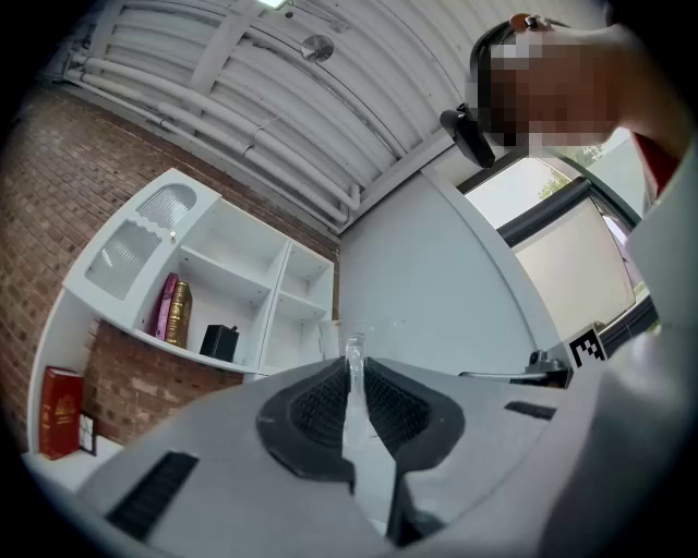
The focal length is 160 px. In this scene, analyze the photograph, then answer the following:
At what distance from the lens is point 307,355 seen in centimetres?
76.4

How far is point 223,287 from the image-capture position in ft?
2.004

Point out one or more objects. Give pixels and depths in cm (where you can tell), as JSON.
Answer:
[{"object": "white shelf", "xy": [236, 287], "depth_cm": 61.6}, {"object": "gold book", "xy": [172, 310]}, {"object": "black box", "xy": [219, 340], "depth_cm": 44.8}]

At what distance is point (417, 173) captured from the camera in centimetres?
131.8

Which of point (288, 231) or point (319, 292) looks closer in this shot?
point (319, 292)

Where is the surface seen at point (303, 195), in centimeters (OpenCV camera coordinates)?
(-36.6, -65.8, 121.0)

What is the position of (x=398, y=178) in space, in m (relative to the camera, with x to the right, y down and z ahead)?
(0.437, -0.891, 1.307)

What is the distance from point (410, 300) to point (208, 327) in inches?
37.43

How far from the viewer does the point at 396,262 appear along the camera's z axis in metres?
1.080

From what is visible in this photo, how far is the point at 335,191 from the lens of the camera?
120.7cm

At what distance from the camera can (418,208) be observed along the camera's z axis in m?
1.140

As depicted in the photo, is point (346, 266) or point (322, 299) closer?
point (322, 299)

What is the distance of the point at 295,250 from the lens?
868mm

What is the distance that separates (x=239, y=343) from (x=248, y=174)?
1227 millimetres

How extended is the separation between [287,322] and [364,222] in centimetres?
116.9

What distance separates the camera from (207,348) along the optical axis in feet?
1.416

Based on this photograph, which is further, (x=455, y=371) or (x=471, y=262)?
(x=471, y=262)

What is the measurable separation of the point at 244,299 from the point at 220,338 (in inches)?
10.47
